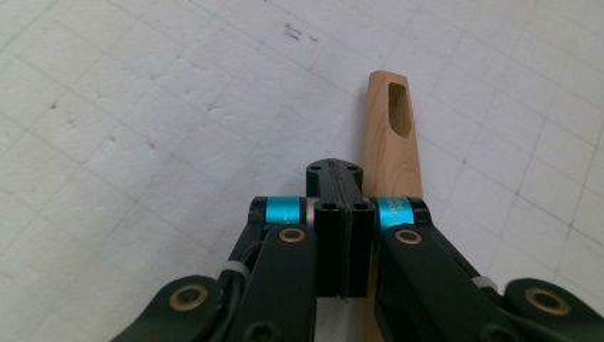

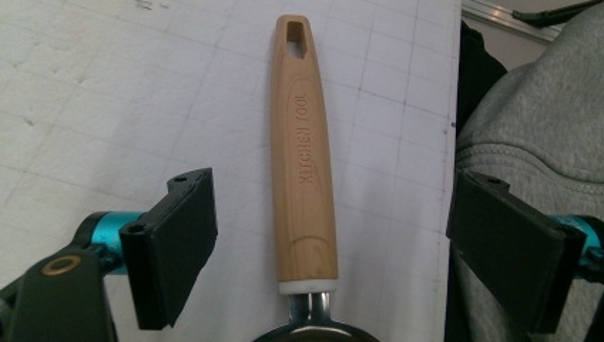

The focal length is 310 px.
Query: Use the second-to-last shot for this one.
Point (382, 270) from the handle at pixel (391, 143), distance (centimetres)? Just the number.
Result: 3.9
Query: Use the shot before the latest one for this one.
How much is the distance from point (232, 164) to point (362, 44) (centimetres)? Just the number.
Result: 7.7
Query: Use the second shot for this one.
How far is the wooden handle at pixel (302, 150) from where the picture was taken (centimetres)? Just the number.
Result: 11.7
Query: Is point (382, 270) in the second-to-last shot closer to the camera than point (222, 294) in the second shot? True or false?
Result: true
